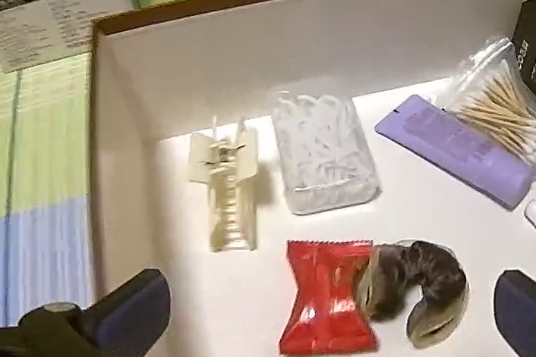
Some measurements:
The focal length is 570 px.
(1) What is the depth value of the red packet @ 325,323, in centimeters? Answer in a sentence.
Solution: Measured from the camera, the red packet @ 325,323 is 29.2 centimeters away.
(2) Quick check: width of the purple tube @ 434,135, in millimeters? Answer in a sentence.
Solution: The purple tube @ 434,135 measures 34 millimeters across.
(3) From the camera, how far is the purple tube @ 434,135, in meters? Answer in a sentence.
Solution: The purple tube @ 434,135 lies at roughly 0.380 meters from the camera.
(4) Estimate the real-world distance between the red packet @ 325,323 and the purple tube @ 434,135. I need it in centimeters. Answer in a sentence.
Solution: Measured point to point, the red packet @ 325,323 and the purple tube @ 434,135 are 15.3 centimeters apart.
